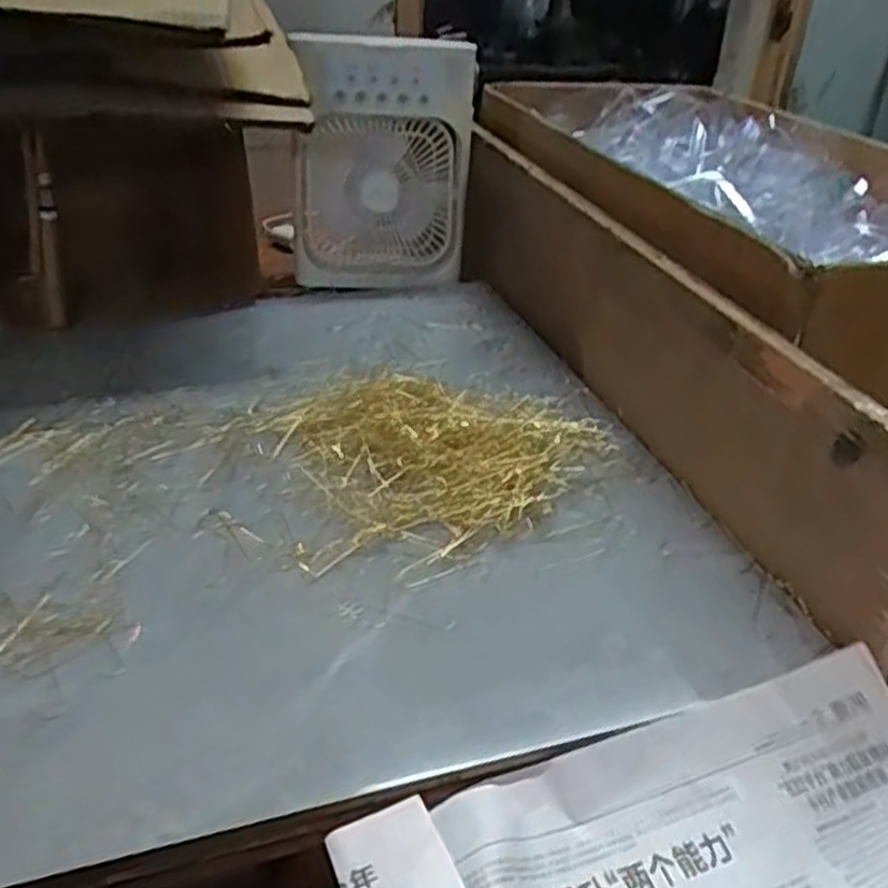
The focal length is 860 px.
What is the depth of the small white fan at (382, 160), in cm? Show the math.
Edges: (382, 36), (382, 288)
Actual span ≈ 27.0 cm
Span in the image = 288 - 36 = 252 px
Distance from the camera = focal length × actual span / span in the image = 860 × 27.0 / 252 = 92.1 cm
